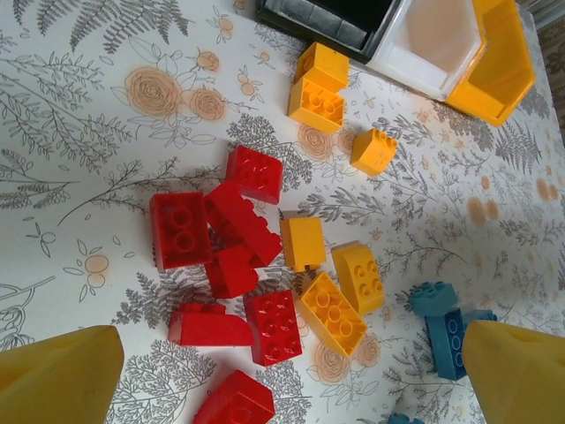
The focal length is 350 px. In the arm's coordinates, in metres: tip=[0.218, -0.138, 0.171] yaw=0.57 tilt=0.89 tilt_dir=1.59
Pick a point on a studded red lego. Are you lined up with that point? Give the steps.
Studded red lego: pixel (269, 313)
Where the gripper would land if it went straight down: (160, 323)
Gap right in the picture ≈ 0.068 m
Gap up in the picture ≈ 0.005 m
Picture right, in the arm's axes = (cos(yaw), sin(yaw)) = (cos(0.57), sin(0.57)) = (0.842, 0.540)
Picture up, in the arm's axes = (-sin(yaw), cos(yaw)) = (-0.540, 0.842)
Move = gap right × picture right + gap up × picture up = 0.068 × (0.842, 0.540) + 0.005 × (-0.540, 0.842) = (0.055, 0.041) m
New position = tip + move = (0.218, -0.138) + (0.055, 0.041) = (0.273, -0.097) m
Length of the move = √(0.055² + 0.041²) = 0.069 m
Lined up (within 0.02 m)? 0.069 ≥ 0.02, so no
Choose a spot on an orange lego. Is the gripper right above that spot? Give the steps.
Orange lego: pixel (330, 315)
Where the gripper would land if it went straight down: (160, 323)
Gap right in the picture ≈ 0.130 m
Gap up in the picture ≈ 0.002 m
Picture right, in the arm's axes = (cos(yaw), sin(yaw)) = (cos(0.57), sin(0.57)) = (0.842, 0.540)
Picture up, in the arm's axes = (-sin(yaw), cos(yaw)) = (-0.540, 0.842)
Move = gap right × picture right + gap up × picture up = 0.130 × (0.842, 0.540) + 0.002 × (-0.540, 0.842) = (0.108, 0.072) m
New position = tip + move = (0.218, -0.138) + (0.108, 0.072) = (0.326, -0.066) m
Length of the move = √(0.108² + 0.072²) = 0.130 m
Lined up (within 0.02 m)? 0.130 ≥ 0.02, so no
